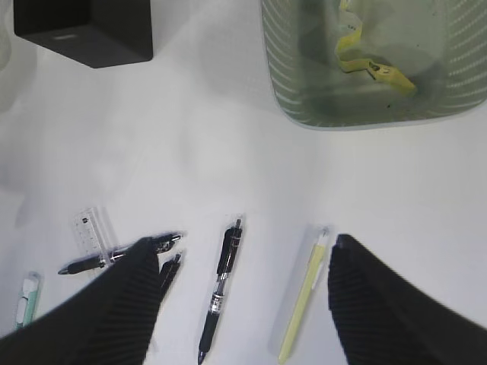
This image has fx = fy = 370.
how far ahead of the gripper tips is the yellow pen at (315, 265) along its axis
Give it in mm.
It's 166 mm.
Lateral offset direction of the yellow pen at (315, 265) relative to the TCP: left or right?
Right, no doubt.
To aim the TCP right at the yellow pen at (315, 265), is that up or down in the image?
Move down in the image.
